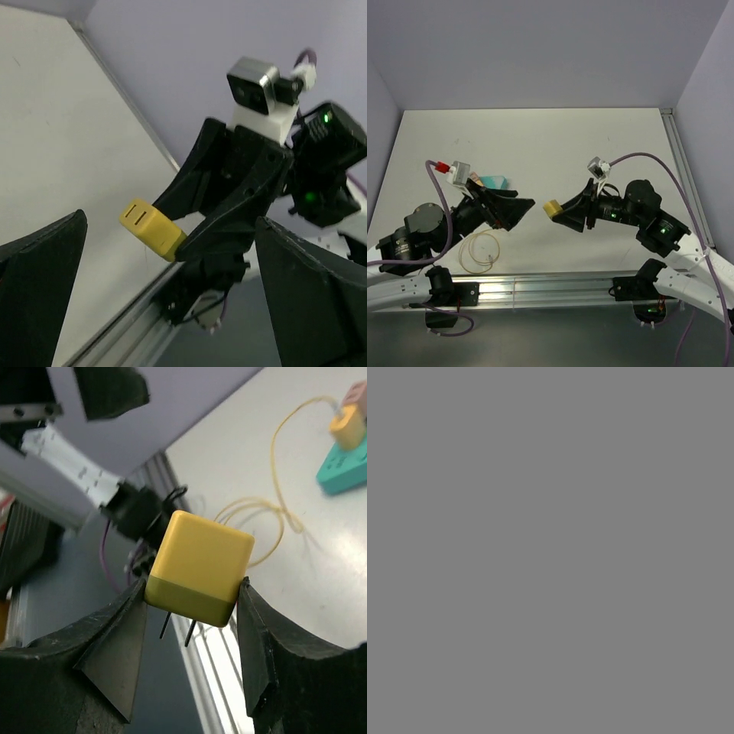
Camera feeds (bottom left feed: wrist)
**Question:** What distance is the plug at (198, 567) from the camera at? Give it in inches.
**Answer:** 5.2 in

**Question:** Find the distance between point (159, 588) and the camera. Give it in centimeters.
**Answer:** 13.1 cm

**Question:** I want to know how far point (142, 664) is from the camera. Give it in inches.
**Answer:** 19.6 in

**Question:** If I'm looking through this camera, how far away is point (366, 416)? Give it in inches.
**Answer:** 15.6 in

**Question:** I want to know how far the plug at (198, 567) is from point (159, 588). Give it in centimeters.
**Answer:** 1.9 cm

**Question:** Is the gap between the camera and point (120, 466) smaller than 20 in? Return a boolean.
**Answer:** false

